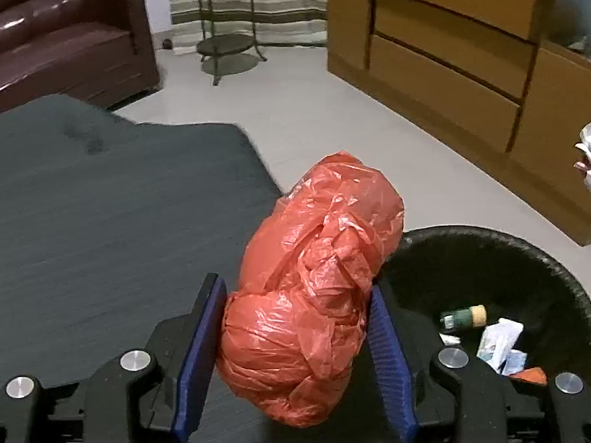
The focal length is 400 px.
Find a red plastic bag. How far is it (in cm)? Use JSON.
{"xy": [295, 318], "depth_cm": 10.0}
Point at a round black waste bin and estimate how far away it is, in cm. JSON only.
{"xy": [441, 268], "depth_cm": 37.1}
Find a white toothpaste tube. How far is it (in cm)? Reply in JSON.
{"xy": [499, 338], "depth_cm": 34.4}
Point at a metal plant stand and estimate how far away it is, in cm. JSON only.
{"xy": [215, 44], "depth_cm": 175.1}
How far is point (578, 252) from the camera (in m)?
0.901
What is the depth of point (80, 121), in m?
0.406
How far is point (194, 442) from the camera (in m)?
0.139
